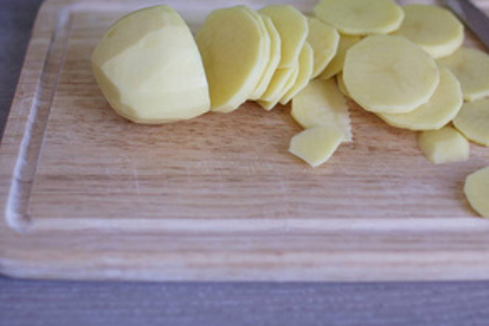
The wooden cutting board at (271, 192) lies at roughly 627 mm from the camera.
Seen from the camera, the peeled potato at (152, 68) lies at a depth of 633 mm.
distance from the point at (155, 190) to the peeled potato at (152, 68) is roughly 63 mm
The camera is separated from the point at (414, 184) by 634 mm.
